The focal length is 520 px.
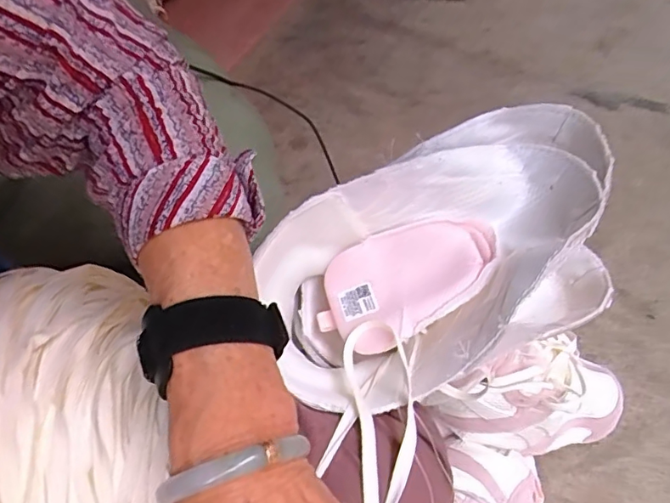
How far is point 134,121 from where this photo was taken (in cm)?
24.8

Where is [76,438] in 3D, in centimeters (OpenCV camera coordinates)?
(-13.5, 9.8, 27.3)

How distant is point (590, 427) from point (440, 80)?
81.6cm

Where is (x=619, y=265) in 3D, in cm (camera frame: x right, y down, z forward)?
(48.5, 2.4, 89.0)

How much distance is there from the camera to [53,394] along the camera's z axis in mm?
283

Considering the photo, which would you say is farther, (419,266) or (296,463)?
(419,266)

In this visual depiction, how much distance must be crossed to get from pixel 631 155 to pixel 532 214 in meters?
0.85

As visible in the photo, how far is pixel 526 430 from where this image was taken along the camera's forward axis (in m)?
0.52

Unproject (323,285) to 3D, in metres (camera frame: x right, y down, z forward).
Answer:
(-0.008, 0.025, 0.393)

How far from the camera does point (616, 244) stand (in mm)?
926

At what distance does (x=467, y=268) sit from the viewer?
355mm

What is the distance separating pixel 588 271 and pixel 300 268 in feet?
0.68

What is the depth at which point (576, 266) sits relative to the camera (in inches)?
14.49

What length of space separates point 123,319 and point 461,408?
32.3 centimetres

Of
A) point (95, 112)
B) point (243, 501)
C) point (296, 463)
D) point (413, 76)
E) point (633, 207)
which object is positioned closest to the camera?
point (243, 501)

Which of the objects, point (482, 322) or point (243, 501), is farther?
point (482, 322)

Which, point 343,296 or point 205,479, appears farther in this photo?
point 343,296

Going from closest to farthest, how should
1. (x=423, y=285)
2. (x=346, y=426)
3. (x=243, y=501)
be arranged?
(x=243, y=501)
(x=346, y=426)
(x=423, y=285)

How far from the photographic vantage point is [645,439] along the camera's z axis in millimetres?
695

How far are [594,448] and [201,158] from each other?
66.8 centimetres

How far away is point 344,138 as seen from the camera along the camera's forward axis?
1.17m

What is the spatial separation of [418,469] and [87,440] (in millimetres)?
180

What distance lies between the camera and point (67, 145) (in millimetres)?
270
